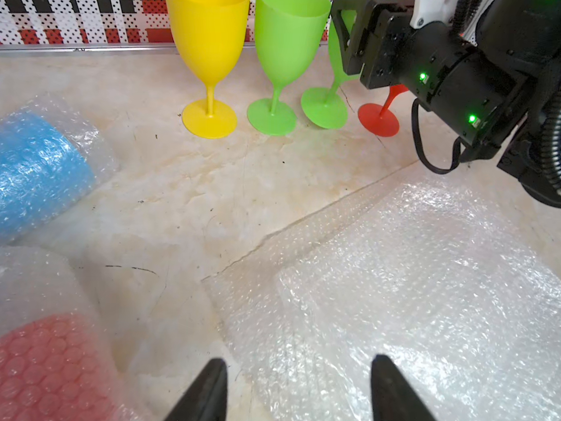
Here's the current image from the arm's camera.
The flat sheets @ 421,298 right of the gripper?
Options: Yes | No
Yes
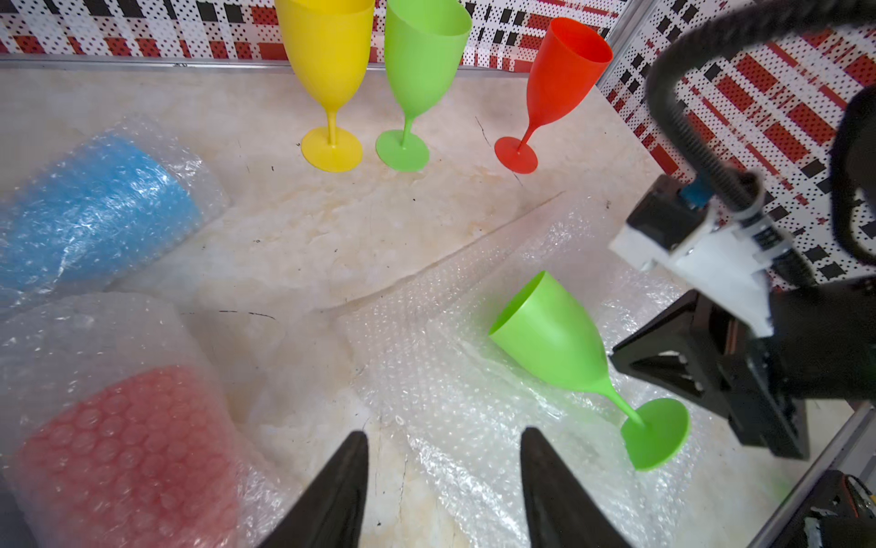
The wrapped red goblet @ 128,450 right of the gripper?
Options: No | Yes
No
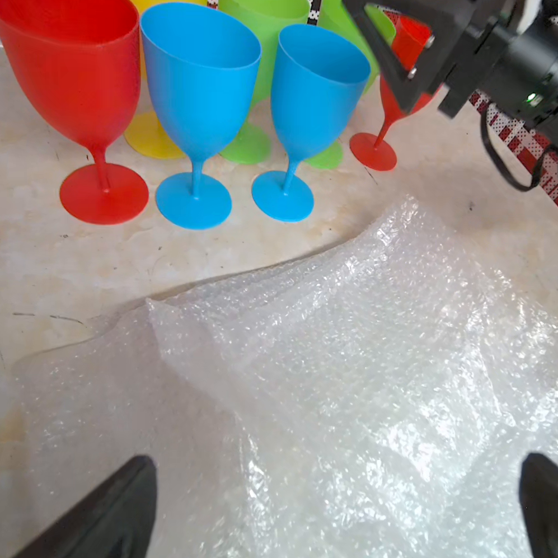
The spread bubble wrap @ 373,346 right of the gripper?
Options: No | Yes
Yes
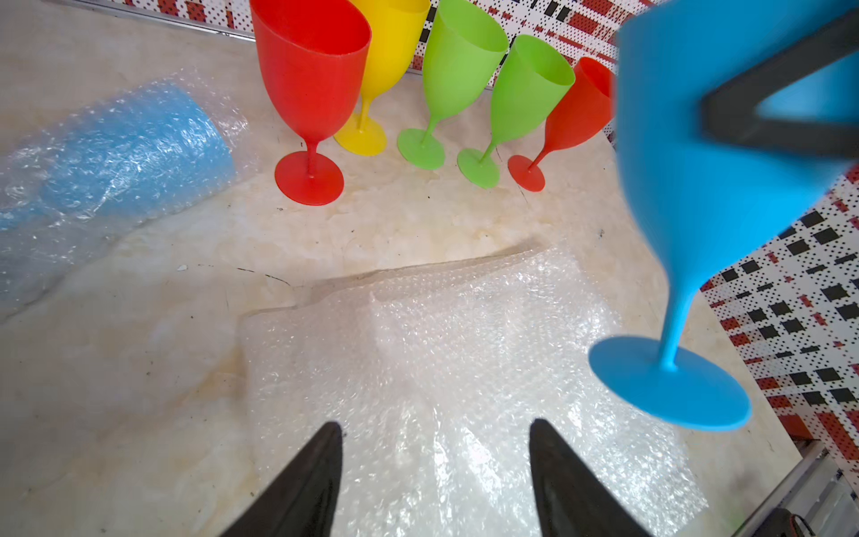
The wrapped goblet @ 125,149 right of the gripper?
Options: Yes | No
No
